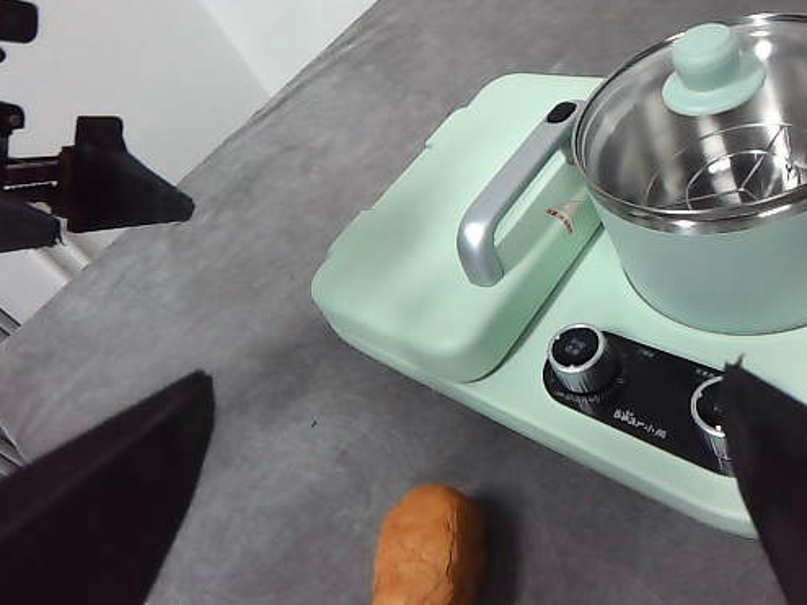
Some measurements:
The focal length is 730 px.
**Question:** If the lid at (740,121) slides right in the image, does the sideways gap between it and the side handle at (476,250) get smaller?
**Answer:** no

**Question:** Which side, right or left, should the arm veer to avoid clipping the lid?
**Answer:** left

